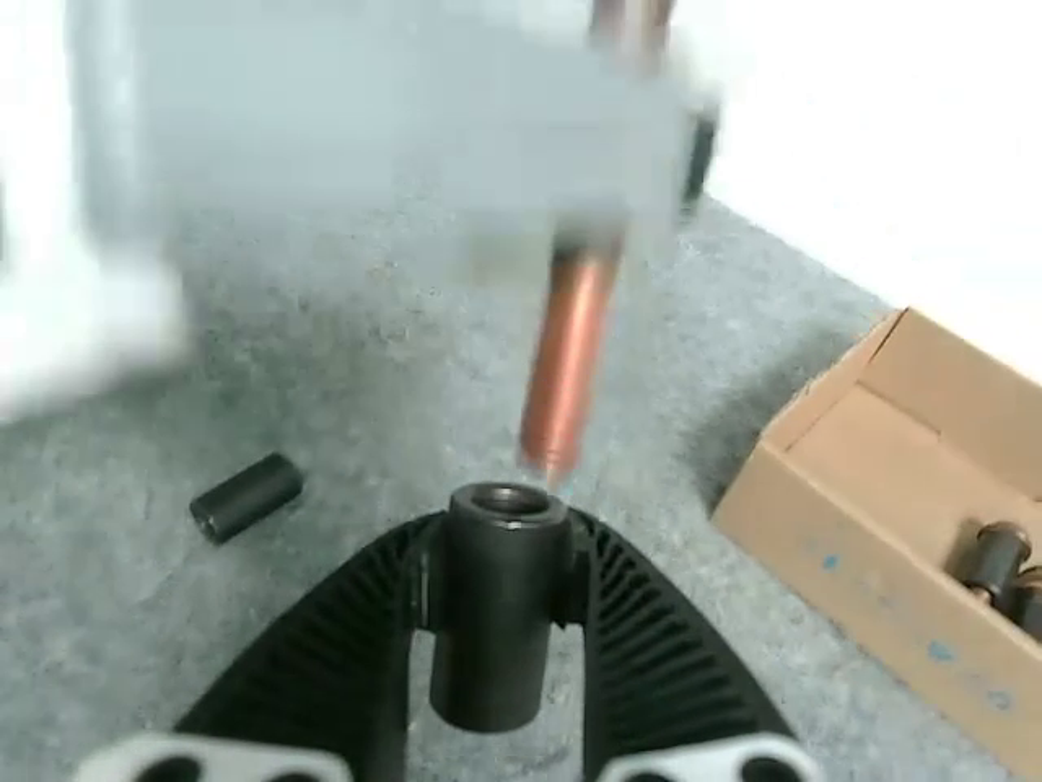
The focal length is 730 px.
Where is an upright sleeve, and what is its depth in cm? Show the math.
Location: (497, 619)
Endpoints: (497, 483), (497, 732)
Size in the image = 732 - 483 = 249 px
Physical size ≈ 4.1 cm
Depth = focal length × physical size / size in the image = 730 × 4.1 / 249 = 12.0 cm
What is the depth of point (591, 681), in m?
0.091
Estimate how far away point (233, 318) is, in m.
0.323
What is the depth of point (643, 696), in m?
0.087
